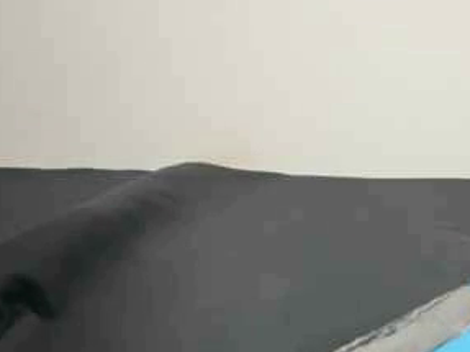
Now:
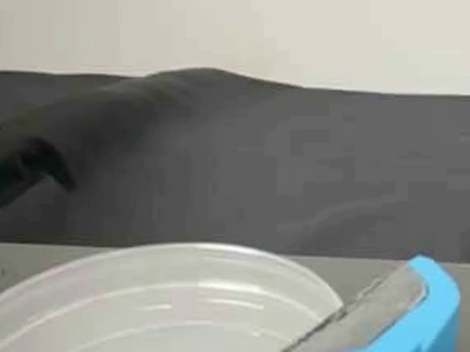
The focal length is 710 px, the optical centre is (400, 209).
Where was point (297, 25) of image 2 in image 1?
[280, 113]
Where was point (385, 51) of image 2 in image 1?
[367, 135]
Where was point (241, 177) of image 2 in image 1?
[221, 291]
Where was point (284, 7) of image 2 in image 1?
[266, 97]
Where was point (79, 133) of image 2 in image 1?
[61, 256]
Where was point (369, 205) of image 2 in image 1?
[347, 318]
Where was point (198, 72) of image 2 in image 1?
[184, 167]
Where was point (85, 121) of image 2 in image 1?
[68, 243]
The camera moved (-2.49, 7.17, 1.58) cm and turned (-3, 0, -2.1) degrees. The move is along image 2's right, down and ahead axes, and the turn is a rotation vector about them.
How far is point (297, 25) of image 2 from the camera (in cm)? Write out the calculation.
Same point in image 1: (280, 113)
Lens distortion: small
With the camera's turn undone = (280, 113) rotated by (3, 0, 2.1) degrees = (283, 70)
Parallax in y = 70 - 25 = 45 px
Pixels from centre = 70 - 209 = -139 px
Depth = (focal length * move down - pixels from centre * move ahead) / parallax = (710 * 7.17 - (-139) * 1.58) / 45 = (5090.7 - (-219.62)) / 45 = 5310.32 / 45 = 118.0 cm
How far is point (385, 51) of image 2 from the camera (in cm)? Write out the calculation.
Same point in image 1: (367, 135)
Lens distortion: small
With the camera's turn undone = (367, 135) rotated by (3, 0, 2.1) degrees = (370, 96)
Parallax in y = 96 - 51 = 45 px
Pixels from centre = 96 - 209 = -113 px
Depth = (focal length * move down - pixels from centre * move ahead) / parallax = (710 * 7.17 - (-113) * 1.58) / 45 = (5090.7 - (-178.54)) / 45 = 5269.24 / 45 = 117.1 cm
